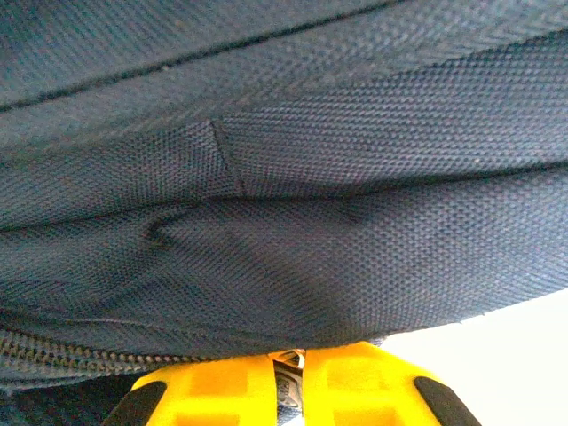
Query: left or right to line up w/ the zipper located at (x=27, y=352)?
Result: left
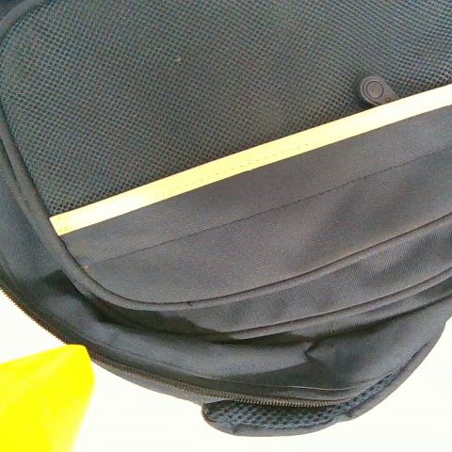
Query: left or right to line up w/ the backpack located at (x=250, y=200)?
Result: left
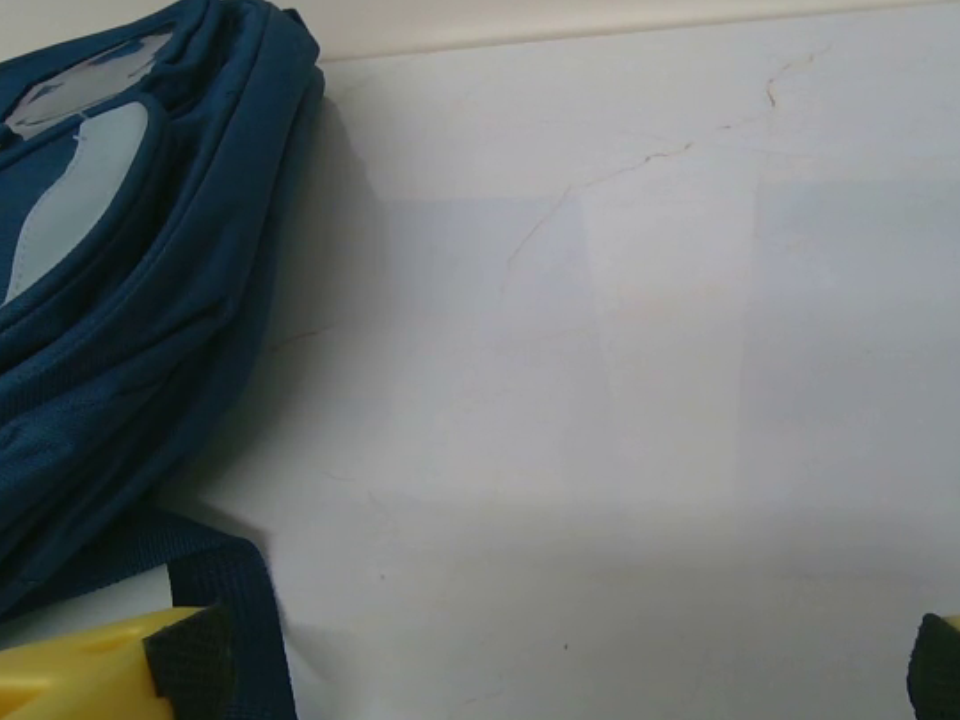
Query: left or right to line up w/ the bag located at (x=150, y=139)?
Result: left
